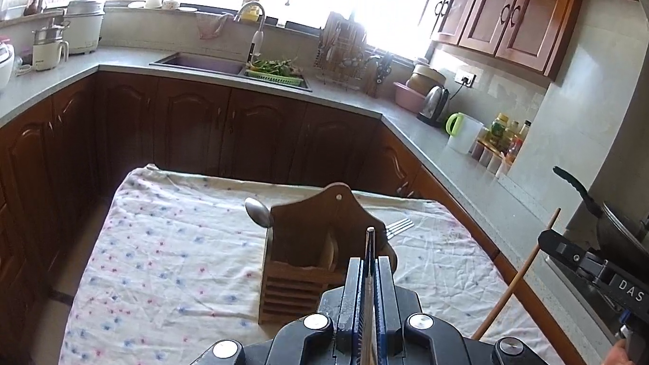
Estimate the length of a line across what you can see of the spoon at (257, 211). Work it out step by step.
True span ≈ 3.7 cm
Endpoints: (246, 198), (271, 227)
Span in pixels = √((271 − 246)² + (227 − 198)²) = 38 px
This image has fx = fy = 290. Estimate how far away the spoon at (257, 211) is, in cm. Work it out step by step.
Depth = focal length × true span / span in pixels = 290 × 3.7 / 38 = 28.2 cm
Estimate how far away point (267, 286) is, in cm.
29.8
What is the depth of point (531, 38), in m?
0.90
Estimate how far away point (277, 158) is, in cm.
135.2
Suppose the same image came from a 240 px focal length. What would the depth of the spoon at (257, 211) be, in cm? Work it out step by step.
Depth = focal length × true span / span in pixels = 240 × 3.7 / 38 = 23.4 cm
